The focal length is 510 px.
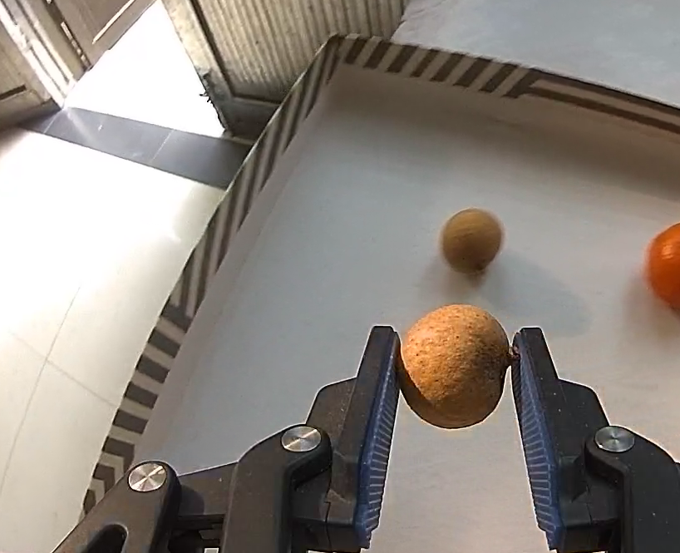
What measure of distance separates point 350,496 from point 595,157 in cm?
19.7

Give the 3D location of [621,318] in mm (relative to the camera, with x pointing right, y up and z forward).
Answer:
(109, -19, 180)

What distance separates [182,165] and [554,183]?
1.277 metres

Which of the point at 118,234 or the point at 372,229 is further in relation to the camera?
the point at 118,234

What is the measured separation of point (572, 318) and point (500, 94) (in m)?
0.107

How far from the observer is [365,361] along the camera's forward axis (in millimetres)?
109

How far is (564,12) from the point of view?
10.15 inches

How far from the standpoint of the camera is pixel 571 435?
3.11 inches

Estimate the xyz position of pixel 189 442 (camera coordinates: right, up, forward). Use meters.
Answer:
(-0.063, -0.067, 0.196)

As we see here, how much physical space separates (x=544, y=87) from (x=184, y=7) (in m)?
1.014

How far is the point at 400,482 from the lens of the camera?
17.5 cm

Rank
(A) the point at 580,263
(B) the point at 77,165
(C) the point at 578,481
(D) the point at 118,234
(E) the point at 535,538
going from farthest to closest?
1. (B) the point at 77,165
2. (D) the point at 118,234
3. (A) the point at 580,263
4. (E) the point at 535,538
5. (C) the point at 578,481

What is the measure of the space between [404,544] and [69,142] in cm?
171.5

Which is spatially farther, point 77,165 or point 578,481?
point 77,165

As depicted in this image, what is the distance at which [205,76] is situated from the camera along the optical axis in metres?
1.184

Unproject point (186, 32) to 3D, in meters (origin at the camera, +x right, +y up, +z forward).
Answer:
(-0.378, 0.539, 1.049)

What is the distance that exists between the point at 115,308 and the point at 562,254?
118.9 centimetres

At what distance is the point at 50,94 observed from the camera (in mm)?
1536

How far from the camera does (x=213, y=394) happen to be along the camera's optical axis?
20.2 cm

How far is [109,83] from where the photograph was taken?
1596mm

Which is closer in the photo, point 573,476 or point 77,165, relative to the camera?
point 573,476

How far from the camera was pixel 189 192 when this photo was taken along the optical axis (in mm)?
1295

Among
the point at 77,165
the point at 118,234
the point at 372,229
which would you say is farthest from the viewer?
the point at 77,165
